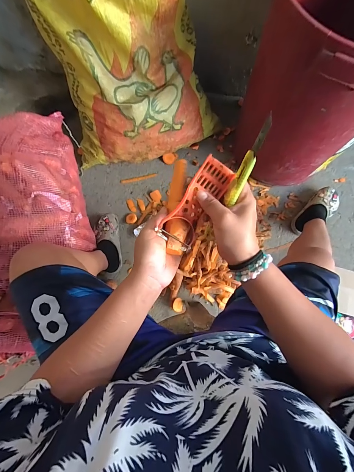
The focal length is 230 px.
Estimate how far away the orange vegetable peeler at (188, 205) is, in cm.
30.5
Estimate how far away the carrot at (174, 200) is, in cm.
31.8
